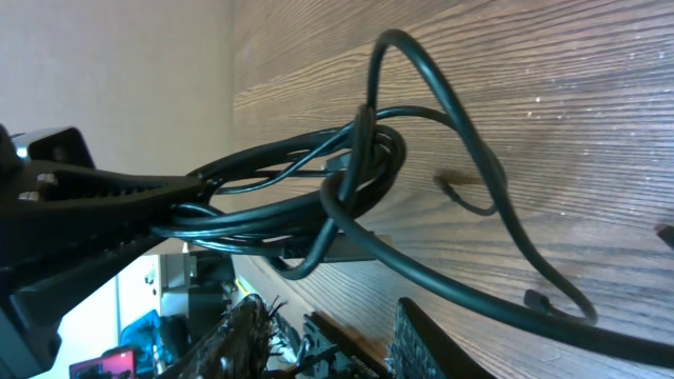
Operator: If I'm looking through this camera, how far away is point 217,40?
Robot: 795 millimeters
Operator: What depth does the camera see point 173,299 at?
Robot: 3507 millimeters
Operator: What distance is there between point 582,321 and point 275,235?
Robot: 214 millimeters
Operator: Okay, point 621,212 versus point 56,317: which one's closer to the camera?
Robot: Point 56,317
Operator: Are the camera and point 275,235 separated by more than 71 millimeters?
Robot: Yes
Operator: Compute the norm of the vector from point 56,317 to point 573,355.
Robot: 289 millimeters
Operator: Camera-to-point 582,321 range?
Robot: 219 millimeters
